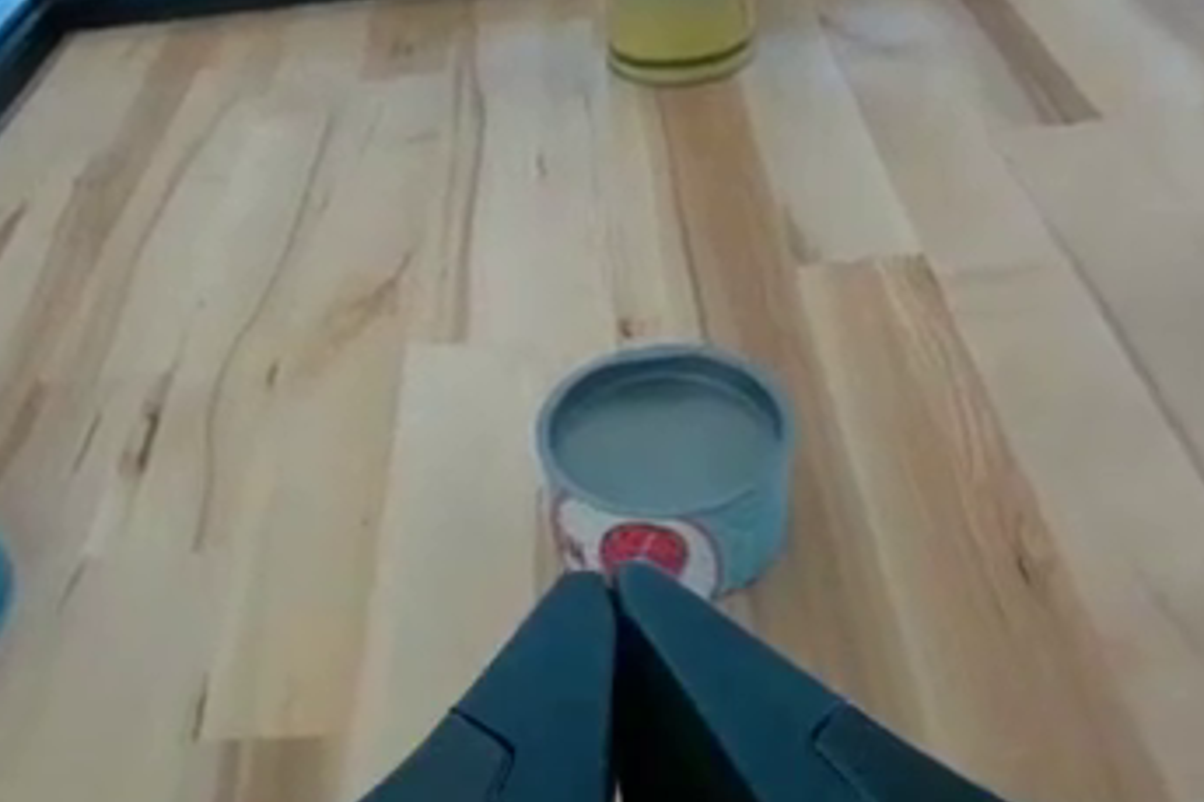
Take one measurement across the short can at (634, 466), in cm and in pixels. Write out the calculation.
Real span ≈ 6.0 cm
Edge pixels: (541, 460), (788, 478)
Span in pixels = √((788 - 541)² + (478 - 460)²) = 248 px
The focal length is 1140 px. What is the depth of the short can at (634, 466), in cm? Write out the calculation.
Distance = focal length × real span / span in pixels = 1140 × 6.0 / 248 = 27.6 cm
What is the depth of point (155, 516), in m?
0.333
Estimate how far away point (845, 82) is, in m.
0.481
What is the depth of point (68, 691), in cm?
28.9
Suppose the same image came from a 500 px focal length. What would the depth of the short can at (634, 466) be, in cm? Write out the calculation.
Distance = focal length × real span / span in pixels = 500 × 6.0 / 248 = 12.1 cm
